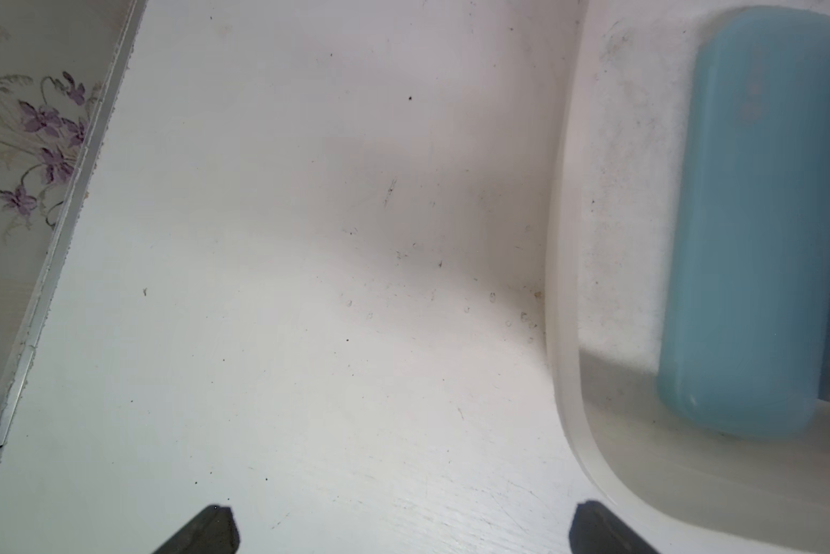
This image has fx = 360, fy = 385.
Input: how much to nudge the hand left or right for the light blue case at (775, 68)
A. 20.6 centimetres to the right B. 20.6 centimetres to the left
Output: A
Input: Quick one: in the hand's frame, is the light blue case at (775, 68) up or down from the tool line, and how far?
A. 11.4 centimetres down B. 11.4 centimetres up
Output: B
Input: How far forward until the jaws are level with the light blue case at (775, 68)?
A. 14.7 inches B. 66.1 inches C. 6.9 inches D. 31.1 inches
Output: C
